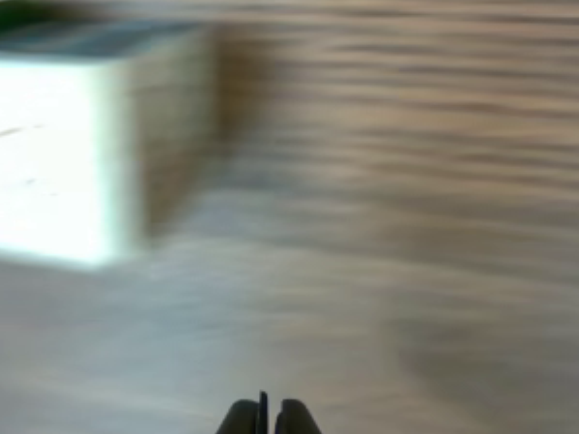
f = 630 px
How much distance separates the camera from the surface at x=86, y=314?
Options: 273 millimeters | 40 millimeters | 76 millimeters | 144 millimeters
144 millimeters
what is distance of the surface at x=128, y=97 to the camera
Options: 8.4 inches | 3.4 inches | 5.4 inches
3.4 inches
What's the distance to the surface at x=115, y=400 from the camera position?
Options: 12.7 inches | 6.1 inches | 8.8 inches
6.1 inches
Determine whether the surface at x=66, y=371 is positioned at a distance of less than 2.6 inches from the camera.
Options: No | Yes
No
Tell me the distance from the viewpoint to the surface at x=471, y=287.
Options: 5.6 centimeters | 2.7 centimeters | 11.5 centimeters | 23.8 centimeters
11.5 centimeters
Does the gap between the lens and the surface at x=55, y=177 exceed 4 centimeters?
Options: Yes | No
Yes
